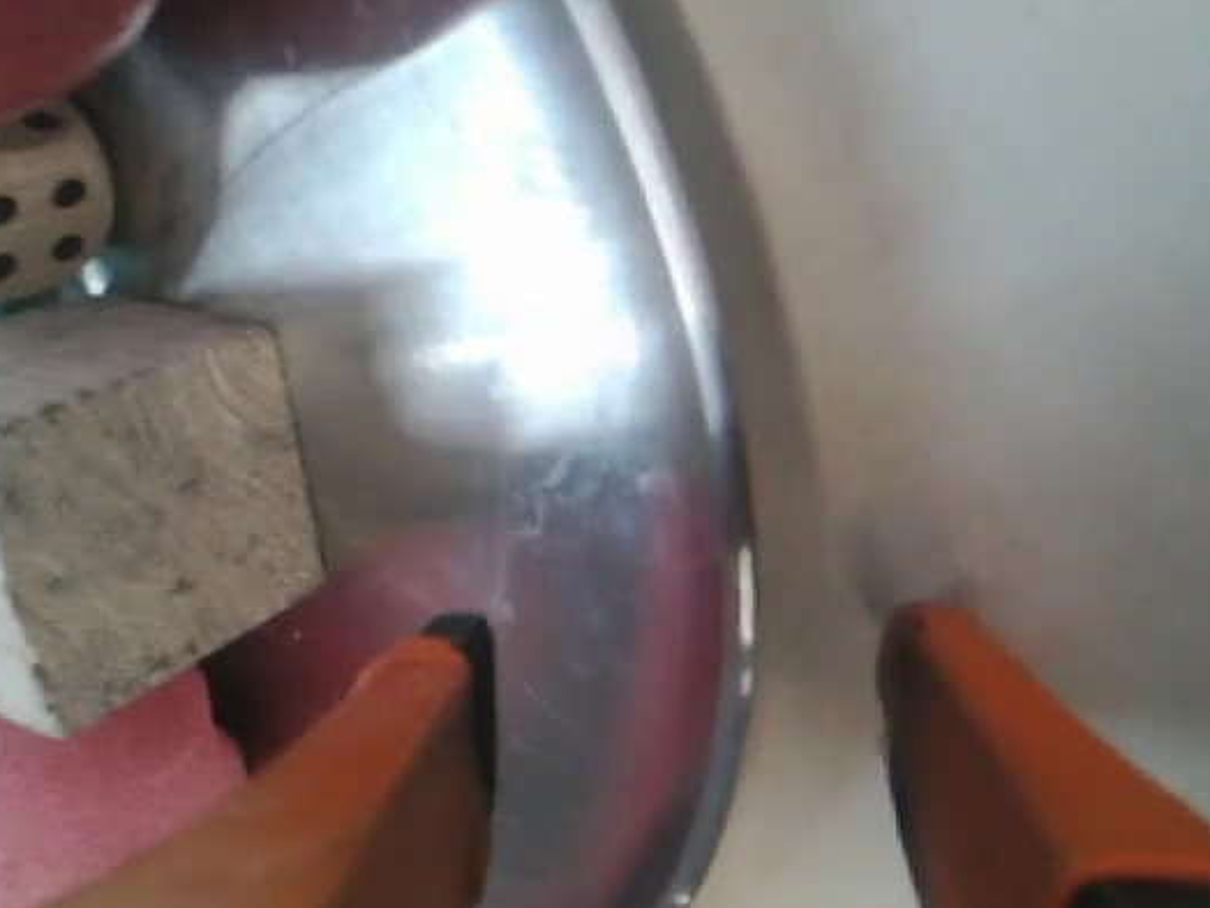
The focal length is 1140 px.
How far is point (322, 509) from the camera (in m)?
0.19
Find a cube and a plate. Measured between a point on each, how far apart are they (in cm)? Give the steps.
Cube: pixel (123, 488), depth ~ 15.9 cm
Plate: pixel (479, 324), depth ~ 15.1 cm
Difference across the image ~ 5.5 cm
Depth difference = 15.9 - 15.1 = 0.8 cm
Distance = sqrt(difference across the image**2 + depth difference**2) = sqrt(5.5**2 + 0.8**2) = 5.6 cm
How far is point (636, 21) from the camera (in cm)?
12.5
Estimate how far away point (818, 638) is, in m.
0.14
